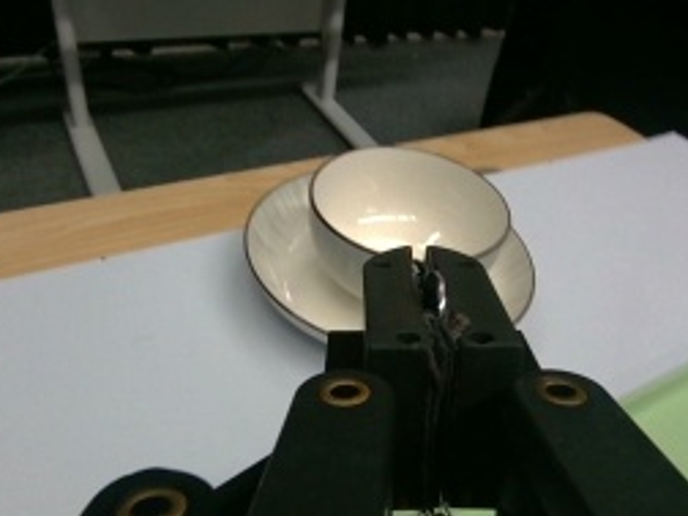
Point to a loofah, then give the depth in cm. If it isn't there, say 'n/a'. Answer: n/a
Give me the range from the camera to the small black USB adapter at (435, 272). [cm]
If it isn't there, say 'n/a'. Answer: n/a
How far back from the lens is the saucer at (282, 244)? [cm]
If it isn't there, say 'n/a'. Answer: 38.5
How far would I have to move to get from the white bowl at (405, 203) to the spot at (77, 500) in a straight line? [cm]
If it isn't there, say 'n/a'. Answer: 24.2
